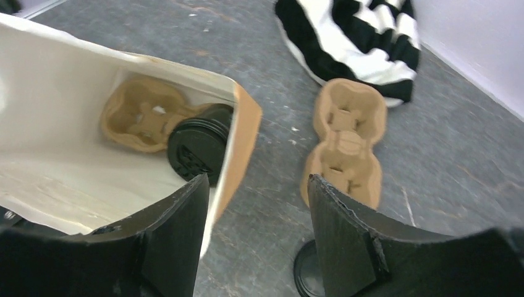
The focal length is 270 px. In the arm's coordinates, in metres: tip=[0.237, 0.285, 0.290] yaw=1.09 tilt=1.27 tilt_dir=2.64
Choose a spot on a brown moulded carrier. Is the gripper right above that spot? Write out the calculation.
Brown moulded carrier: at (146, 109)
Going straight down, the gripper lands at: (243, 227)
Gap right in the picture ≈ -0.150 m
Gap up in the picture ≈ 0.160 m
Picture right, in the arm's axes = (cos(yaw), sin(yaw)) = (cos(1.09), sin(1.09)) = (0.462, 0.887)
Picture up, in the arm's axes = (-sin(yaw), cos(yaw)) = (-0.887, 0.462)
Move = gap right * picture right + gap up * picture up = -0.150 * (0.462, 0.887) + 0.160 * (-0.887, 0.462) = (-0.211, -0.059) m
Target = tip + move = (0.237, 0.285) + (-0.211, -0.059) = (0.026, 0.226) m
Length of the move = sqrt((-0.211)^2 + (-0.059)^2) = 0.219 m
Lined up (within 0.02 m)? 0.219 >= 0.02, so no
